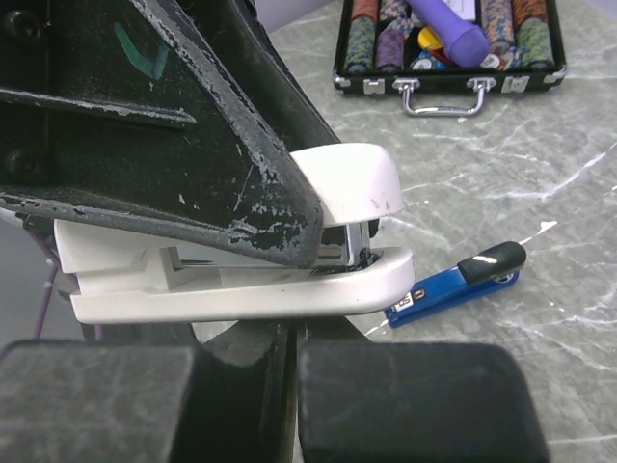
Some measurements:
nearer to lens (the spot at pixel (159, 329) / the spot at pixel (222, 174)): The spot at pixel (222, 174)
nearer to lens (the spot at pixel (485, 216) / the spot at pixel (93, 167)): The spot at pixel (93, 167)
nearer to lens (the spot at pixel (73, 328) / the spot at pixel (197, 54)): The spot at pixel (197, 54)
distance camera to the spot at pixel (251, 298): 9 centimeters
